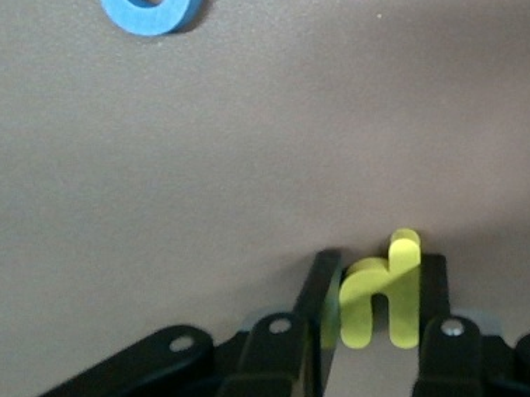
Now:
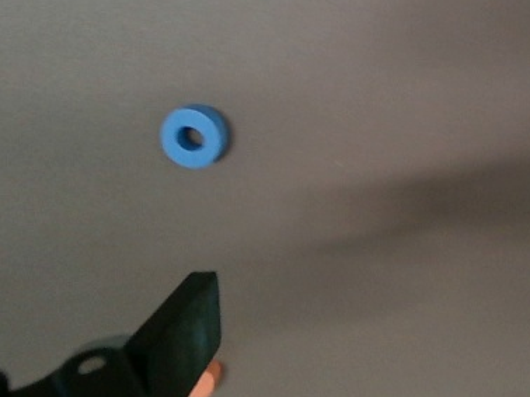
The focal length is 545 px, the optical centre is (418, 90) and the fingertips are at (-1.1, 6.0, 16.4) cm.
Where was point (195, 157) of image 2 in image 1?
[146, 19]
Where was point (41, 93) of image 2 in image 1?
out of view
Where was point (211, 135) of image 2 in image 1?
out of view
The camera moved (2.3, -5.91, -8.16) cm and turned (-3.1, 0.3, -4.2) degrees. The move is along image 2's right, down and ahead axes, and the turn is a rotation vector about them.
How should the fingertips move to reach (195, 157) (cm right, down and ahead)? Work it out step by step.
Match in image 1: (146, 19)
Lens distortion: small
Without the rotation = (146, 19) rotated by (3.1, -0.3, 4.2) degrees = (147, -32)
Parallax in y = -32 - 157 = -189 px
Pixels from centre = -32 - 90 = -122 px
Depth = (focal length * move down - pixels from centre * move ahead) / parallax = (545 * (-5.91) - (-122) * (-8.16)) / (-189) = (-3220.95 - 995.52) / (-189) = -4216.47 / (-189) = 22.3 cm
Right of the camera = (x - centre x) * depth / focal length = (195 - 418) * 22.3 / 545 = -9.1 cm
Down from the camera = (y - centre y) * depth / focal length = (157 - 90) * 22.3 / 545 = 2.7 cm
From the fingertips = (right, down, depth) - fingertips = (-9.1, 2.7, 22.3) - (-1.1, 6.0, 16.4) = (-8.0, -3.3, 5.9) cm
Between the fingers? no
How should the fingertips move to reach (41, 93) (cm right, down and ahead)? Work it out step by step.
Match in image 1: out of view, so can't triangulate
Estimated depth ~ 22.6 cm
Right of the camera ~ -15.9 cm
Down from the camera ~ 0.1 cm
From the fingertips = (right, down, depth) - fingertips = (-15.9, 0.1, 22.6) - (-1.1, 6.0, 16.4) = (-14.8, -5.9, 6.2) cm
Between the fingers? no
